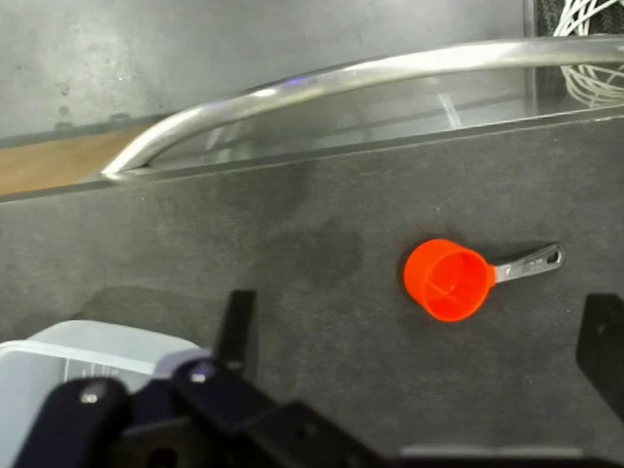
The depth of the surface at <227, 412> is 10.0 centimeters.
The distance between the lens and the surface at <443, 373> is 47.3 centimeters.
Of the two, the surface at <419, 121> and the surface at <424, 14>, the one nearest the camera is the surface at <419, 121>.
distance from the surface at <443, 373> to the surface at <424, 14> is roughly 91.1 centimeters
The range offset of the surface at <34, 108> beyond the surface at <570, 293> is 79.6 centimeters.
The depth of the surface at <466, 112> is 47.7 centimeters.
